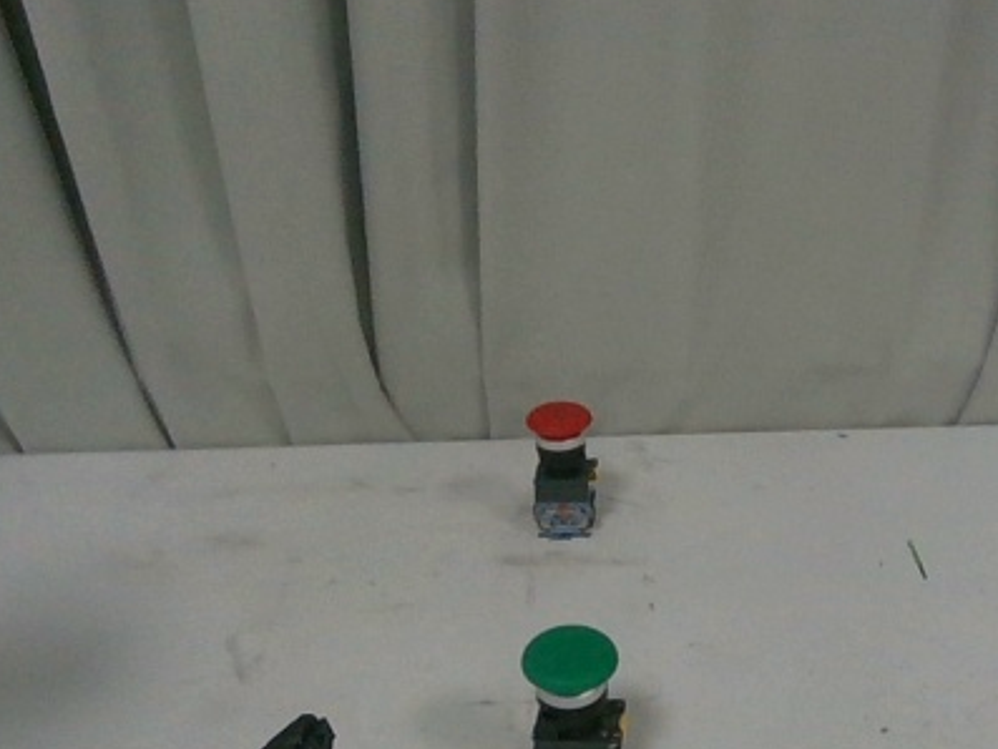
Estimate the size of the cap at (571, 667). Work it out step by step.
Physical size ≈ 3.6 cm
Endpoints: (524, 667), (614, 667)
Apparent size = 614 − 524 = 90 px
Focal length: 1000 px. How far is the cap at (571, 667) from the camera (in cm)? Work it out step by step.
Distance from the camera = focal length × physical size ÷ apparent size = 1000 × 3.6 ÷ 90 = 40.0 cm
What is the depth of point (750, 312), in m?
0.658
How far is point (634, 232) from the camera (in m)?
0.620
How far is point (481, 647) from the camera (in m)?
0.526
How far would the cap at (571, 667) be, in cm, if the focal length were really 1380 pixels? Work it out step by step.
Distance from the camera = focal length × physical size ÷ apparent size = 1380 × 3.6 ÷ 90 = 55.2 cm
